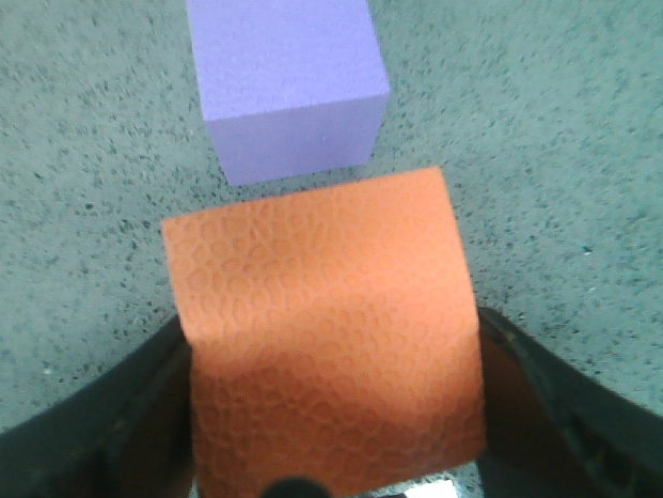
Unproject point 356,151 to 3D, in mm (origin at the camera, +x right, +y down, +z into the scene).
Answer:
(10, -38, 202)

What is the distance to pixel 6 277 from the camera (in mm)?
202

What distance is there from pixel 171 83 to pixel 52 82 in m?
0.049

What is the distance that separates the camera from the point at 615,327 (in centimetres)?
21.1

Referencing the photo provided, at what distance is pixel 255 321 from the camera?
9.9 centimetres

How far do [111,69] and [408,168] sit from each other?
13.5 centimetres

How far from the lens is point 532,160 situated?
0.226m

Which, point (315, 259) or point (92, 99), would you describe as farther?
point (92, 99)

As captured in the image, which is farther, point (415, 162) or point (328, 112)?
point (415, 162)

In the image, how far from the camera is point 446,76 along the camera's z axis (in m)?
0.234

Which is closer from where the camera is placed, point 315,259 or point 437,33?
point 315,259

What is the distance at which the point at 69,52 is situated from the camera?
227 mm

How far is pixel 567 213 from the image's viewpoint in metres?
0.221

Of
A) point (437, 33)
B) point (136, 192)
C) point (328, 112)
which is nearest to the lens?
point (328, 112)

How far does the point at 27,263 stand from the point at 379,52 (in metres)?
0.153

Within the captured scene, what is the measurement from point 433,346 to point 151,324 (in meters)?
0.132

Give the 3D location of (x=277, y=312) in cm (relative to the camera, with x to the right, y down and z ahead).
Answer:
(-1.0, 1.2, 10.0)

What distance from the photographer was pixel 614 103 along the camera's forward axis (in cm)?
23.5

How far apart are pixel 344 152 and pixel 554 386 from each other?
136mm

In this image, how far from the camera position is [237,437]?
9.7 centimetres

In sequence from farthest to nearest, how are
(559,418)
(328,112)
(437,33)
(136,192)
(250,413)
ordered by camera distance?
1. (437,33)
2. (136,192)
3. (328,112)
4. (250,413)
5. (559,418)

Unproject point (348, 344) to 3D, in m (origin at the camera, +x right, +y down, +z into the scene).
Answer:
(0.003, 0.018, 0.101)

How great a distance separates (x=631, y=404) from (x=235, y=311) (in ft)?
0.216
